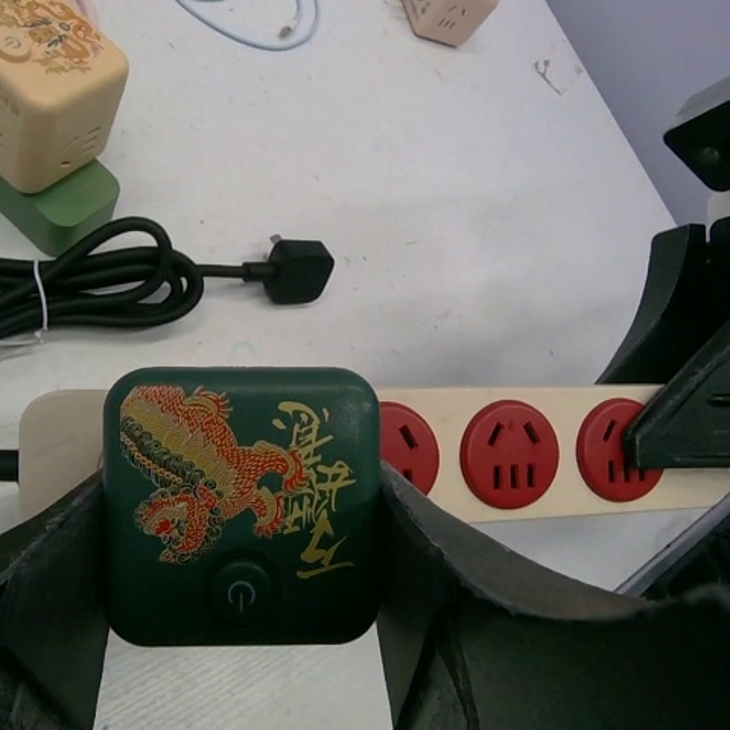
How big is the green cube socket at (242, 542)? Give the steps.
Physical size ≈ 5.4 cm
Edges: (241, 369), (244, 644)
Size in pixels = √((244 − 241)² + (644 − 369)²) = 275 px
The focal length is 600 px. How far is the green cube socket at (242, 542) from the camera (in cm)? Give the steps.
Depth = focal length × physical size / size in pixels = 600 × 5.4 / 275 = 11.8 cm
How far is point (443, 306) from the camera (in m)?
0.418
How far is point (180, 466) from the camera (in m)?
0.114
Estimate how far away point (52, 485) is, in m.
0.168
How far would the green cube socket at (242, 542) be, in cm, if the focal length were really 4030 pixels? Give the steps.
Depth = focal length × physical size / size in pixels = 4030 × 5.4 / 275 = 79.1 cm
